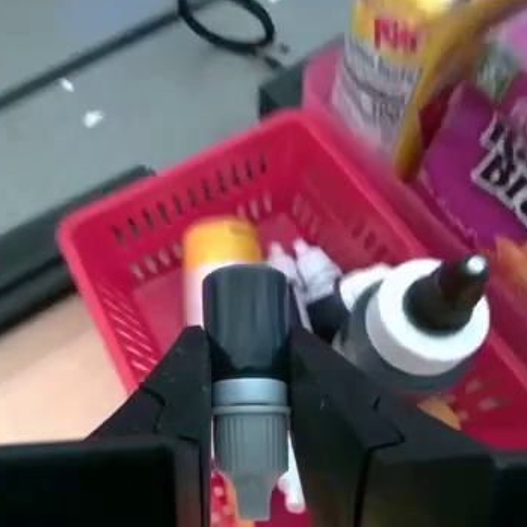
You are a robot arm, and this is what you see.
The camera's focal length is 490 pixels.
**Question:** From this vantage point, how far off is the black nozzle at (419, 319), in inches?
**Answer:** 4.5 in

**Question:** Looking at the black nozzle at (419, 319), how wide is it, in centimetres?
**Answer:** 1.3 cm

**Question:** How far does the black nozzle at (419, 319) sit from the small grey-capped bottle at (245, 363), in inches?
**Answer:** 1.9 in

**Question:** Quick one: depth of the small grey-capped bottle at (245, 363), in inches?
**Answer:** 3.6 in

